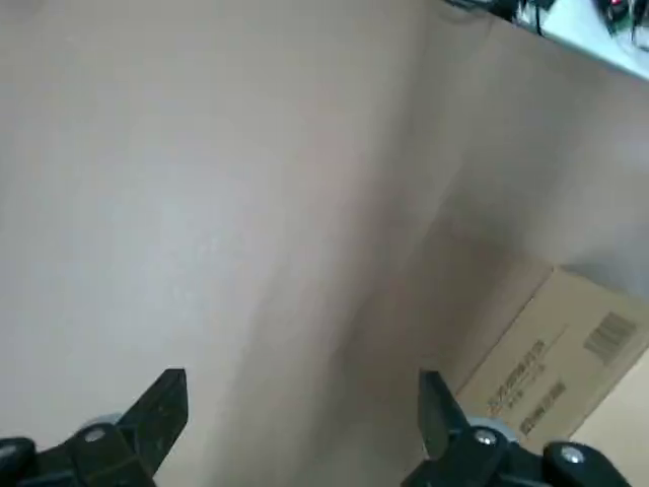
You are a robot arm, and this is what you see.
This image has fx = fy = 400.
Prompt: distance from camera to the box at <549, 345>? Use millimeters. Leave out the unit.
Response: 534

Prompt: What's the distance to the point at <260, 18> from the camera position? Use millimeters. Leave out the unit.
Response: 515

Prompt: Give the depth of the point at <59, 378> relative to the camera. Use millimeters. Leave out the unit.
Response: 593

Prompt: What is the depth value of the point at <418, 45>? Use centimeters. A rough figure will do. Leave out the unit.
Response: 53

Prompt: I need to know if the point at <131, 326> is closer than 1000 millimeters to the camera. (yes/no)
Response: yes

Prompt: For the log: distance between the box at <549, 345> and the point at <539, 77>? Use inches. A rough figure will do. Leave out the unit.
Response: 15

